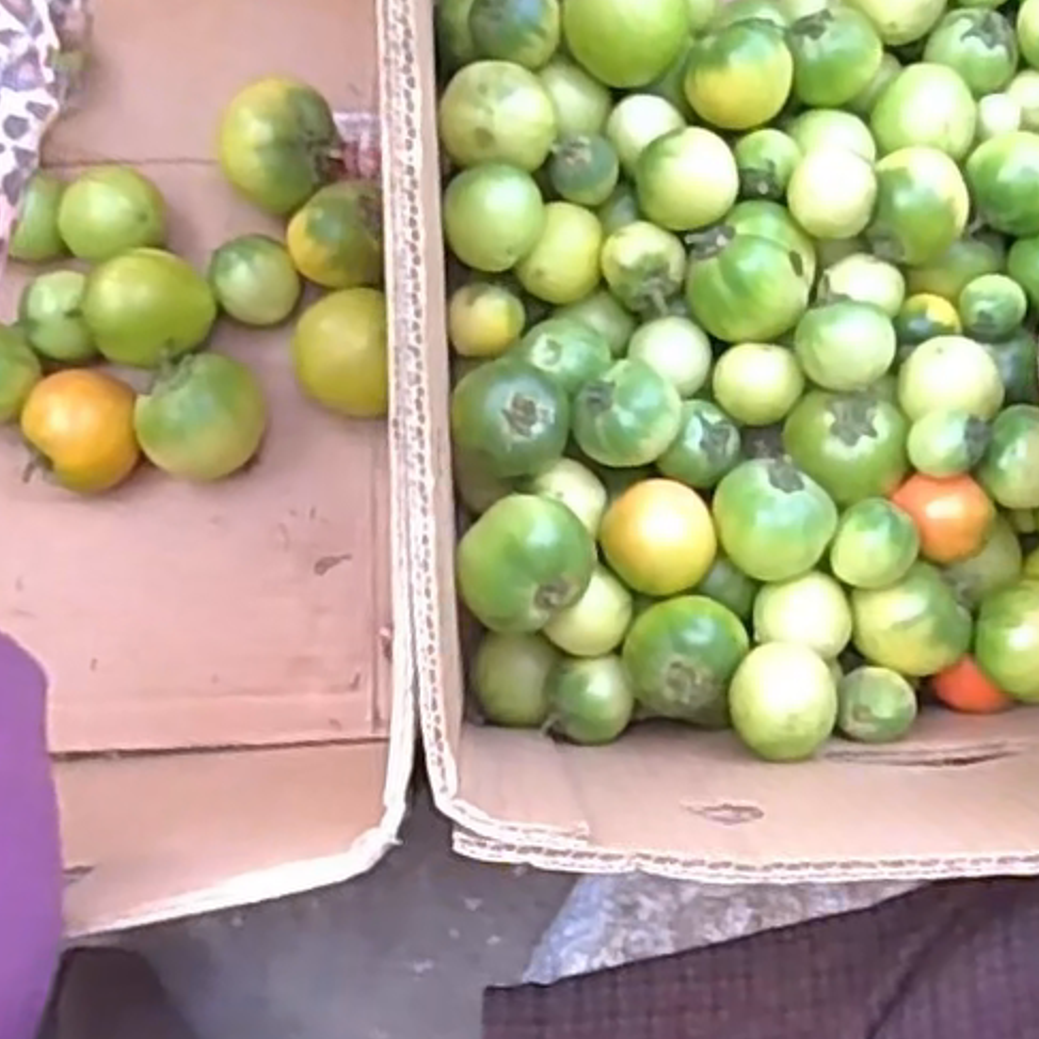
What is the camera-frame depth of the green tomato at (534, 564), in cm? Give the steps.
Opposite edges: (455, 564), (597, 564)
True size across the view ~ 4.8 cm
Apparent size = 597 - 455 = 142 px
Focal length ~ 1250 px
Distance = focal length * true size / apparent size = 1250 * 4.8 / 142 = 42.3 cm
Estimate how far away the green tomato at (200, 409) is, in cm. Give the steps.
Opposite edges: (133, 417), (267, 417)
True size across the view ~ 5.1 cm
Apparent size = 267 - 133 = 134 px
Distance = focal length * true size / apparent size = 1250 * 5.1 / 134 = 47.6 cm
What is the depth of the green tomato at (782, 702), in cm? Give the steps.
Opposite edges: (782, 641), (782, 762)
True size across the view ~ 4.1 cm
Apparent size = 762 - 641 = 121 px
Distance = focal length * true size / apparent size = 1250 * 4.1 / 121 = 42.4 cm
